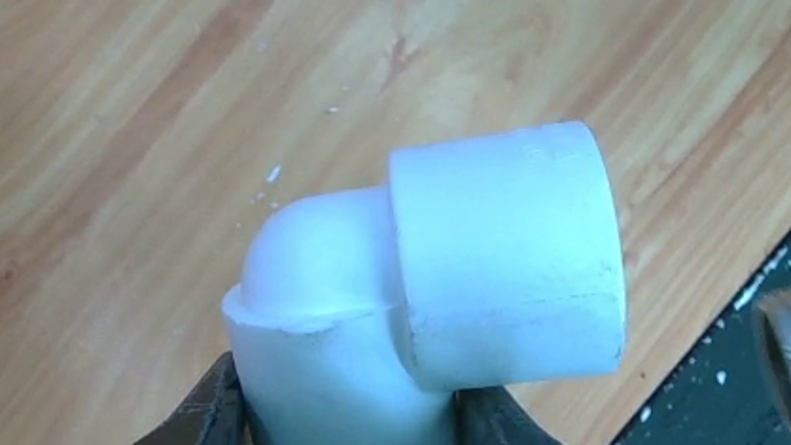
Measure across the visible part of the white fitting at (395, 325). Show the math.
Physical size ≈ 5.7 cm
Opposite edges: (237, 363), (622, 271)
Apparent size = sqrt((622 - 237)^2 + (363 - 271)^2) = 396 px
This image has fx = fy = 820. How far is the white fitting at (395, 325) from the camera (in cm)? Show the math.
Depth = focal length * physical size / apparent size = 820 * 5.7 / 396 = 11.8 cm
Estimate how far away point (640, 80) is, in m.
0.383
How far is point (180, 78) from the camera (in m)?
0.345
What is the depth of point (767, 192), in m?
0.404
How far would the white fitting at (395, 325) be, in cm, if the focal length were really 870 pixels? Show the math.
Depth = focal length * physical size / apparent size = 870 * 5.7 / 396 = 12.5 cm
